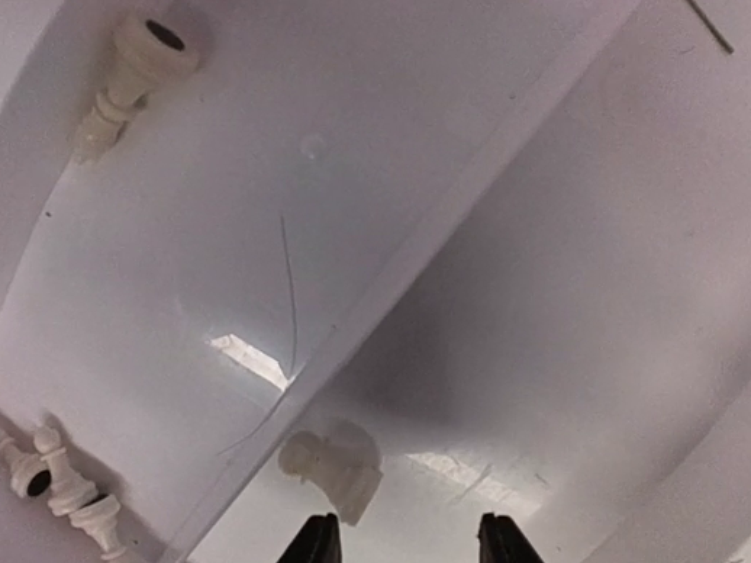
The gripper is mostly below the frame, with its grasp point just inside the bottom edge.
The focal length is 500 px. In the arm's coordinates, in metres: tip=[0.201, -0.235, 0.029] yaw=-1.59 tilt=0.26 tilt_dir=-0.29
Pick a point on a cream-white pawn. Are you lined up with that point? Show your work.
Cream-white pawn: at (73, 489)
Going straight down, the gripper lands at: (403, 474)
Offset right in the picture ~ -0.091 m
Offset up in the picture ~ -0.005 m
Picture right, in the arm's axes = (cos(yaw), sin(yaw)) = (cos(-1.59), sin(-1.59)) = (-0.019, -1.000)
Picture up, in the arm's axes = (-sin(yaw), cos(yaw)) = (1.000, -0.019)
Move = offset right * picture right + offset up * picture up = -0.091 * (-0.019, -1.000) + (-0.005) * (1.000, -0.019) = (-0.003, 0.091) m
New position = tip + move = (0.201, -0.235) + (-0.003, 0.091) = (0.198, -0.144) m
Length of the move = sqrt((-0.003)**2 + 0.091**2) = 0.091 m
Lined up (within 0.02 m)? 0.091 >= 0.02, so no
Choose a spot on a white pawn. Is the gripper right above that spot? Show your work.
White pawn: at (31, 475)
Going straight down, the gripper lands at: (403, 474)
Offset right in the picture ~ -0.106 m
Offset up in the picture ~ -0.002 m
Picture right, in the arm's axes = (cos(yaw), sin(yaw)) = (cos(-1.59), sin(-1.59)) = (-0.019, -1.000)
Picture up, in the arm's axes = (-sin(yaw), cos(yaw)) = (1.000, -0.019)
Move = offset right * picture right + offset up * picture up = -0.106 * (-0.019, -1.000) + (-0.002) * (1.000, -0.019) = (0.000, 0.106) m
New position = tip + move = (0.201, -0.235) + (0.000, 0.106) = (0.201, -0.129) m
Length of the move = sqrt(0.000**2 + 0.106**2) = 0.106 m
Lined up (within 0.02 m)? 0.106 >= 0.02, so no
